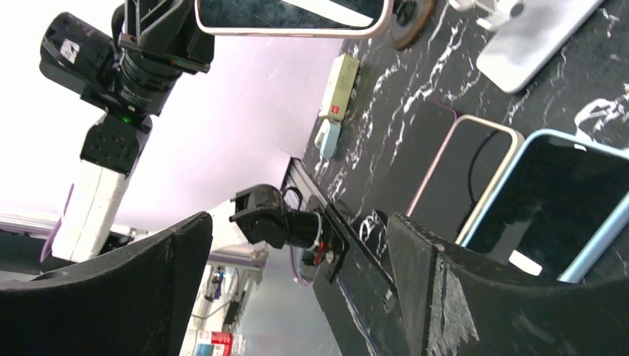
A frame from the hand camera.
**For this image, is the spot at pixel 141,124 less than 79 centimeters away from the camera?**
yes

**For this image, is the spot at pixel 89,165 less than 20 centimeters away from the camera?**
no

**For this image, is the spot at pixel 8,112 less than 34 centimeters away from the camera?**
no

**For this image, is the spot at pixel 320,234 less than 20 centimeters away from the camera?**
no

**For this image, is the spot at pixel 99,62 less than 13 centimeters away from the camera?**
no

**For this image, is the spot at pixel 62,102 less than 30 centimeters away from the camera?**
no

